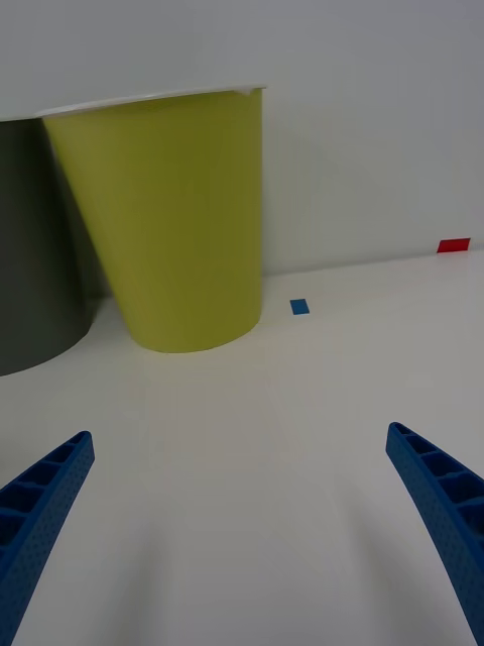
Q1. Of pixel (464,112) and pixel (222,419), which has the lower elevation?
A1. pixel (222,419)

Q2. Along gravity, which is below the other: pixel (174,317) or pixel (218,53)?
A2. pixel (174,317)

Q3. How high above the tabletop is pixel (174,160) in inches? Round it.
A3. 7 inches

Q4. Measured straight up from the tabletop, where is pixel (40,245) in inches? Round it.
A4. 5 inches

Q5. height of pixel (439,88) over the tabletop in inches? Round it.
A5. 8 inches

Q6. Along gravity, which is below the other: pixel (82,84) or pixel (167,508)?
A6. pixel (167,508)

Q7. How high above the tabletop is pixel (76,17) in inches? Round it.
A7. 12 inches

